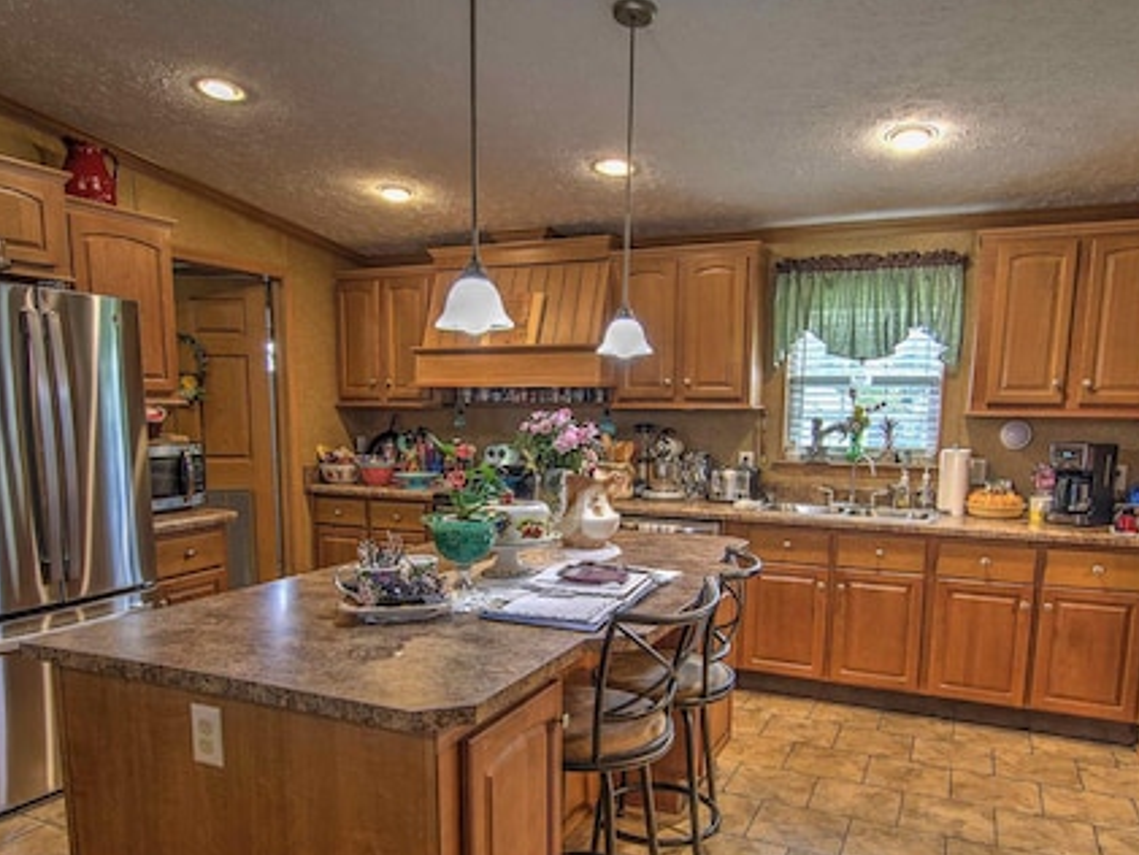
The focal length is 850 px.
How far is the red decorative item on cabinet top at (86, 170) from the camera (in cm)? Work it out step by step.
Edges: (90, 140), (90, 200)
True size ~ 25.0 cm
Size in pixels = 200 - 140 = 60 px
Depth = focal length * true size / size in pixels = 850 * 25.0 / 60 = 354.2 cm
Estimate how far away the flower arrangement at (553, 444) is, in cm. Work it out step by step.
Edges: (515, 440), (602, 440)
True size ~ 26.6 cm
Size in pixels = 602 - 515 = 87 px
Depth = focal length * true size / size in pixels = 850 * 26.6 / 87 = 259.9 cm
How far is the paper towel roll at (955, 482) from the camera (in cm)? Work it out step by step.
Edges: (956, 447), (949, 516)
True size ~ 34.4 cm
Size in pixels = sqrt((956 - 949)**2 + (516 - 447)**2) = 69 px
Depth = focal length * true size / size in pixels = 850 * 34.4 / 69 = 423.8 cm
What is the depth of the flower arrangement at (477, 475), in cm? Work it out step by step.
Edges: (462, 441), (462, 519)
True size ~ 21.8 cm
Size in pixels = 519 - 441 = 78 px
Depth = focal length * true size / size in pixels = 850 * 21.8 / 78 = 237.6 cm
